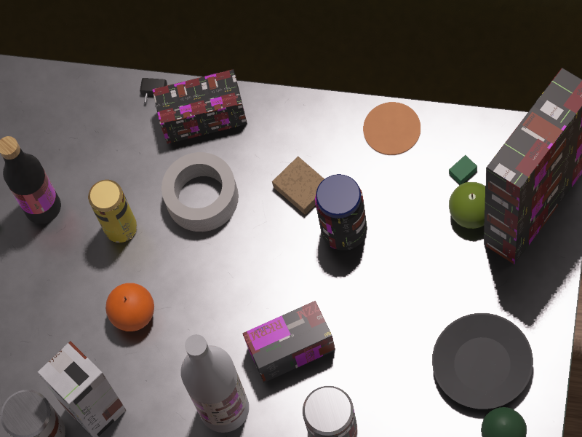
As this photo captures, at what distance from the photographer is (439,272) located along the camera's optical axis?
8.696 feet

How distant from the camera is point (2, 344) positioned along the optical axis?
8.765ft

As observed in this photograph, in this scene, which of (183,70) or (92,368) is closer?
(92,368)

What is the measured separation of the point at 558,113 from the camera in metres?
2.41

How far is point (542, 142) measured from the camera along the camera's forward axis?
94.47 inches

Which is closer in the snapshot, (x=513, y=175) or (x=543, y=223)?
(x=513, y=175)

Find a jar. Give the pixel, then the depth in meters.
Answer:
(341, 212), 2.550 meters

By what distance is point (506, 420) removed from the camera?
248.4cm

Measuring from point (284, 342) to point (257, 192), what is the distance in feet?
0.94

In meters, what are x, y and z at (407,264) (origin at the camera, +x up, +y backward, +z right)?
(-0.070, -2.661, 0.180)

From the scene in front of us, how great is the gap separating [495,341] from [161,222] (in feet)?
1.83

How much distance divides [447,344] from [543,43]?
55.3 centimetres

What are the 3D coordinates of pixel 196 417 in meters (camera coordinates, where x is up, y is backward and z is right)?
(-0.300, -2.598, -0.143)

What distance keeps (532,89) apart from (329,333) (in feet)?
2.22

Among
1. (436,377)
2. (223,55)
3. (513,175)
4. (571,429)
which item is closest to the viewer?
(513,175)

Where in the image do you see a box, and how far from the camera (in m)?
(289, 341), 2.557 m

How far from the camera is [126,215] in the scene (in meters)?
2.65

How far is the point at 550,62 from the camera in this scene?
9.419 ft

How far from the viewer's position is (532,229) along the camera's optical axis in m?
2.61
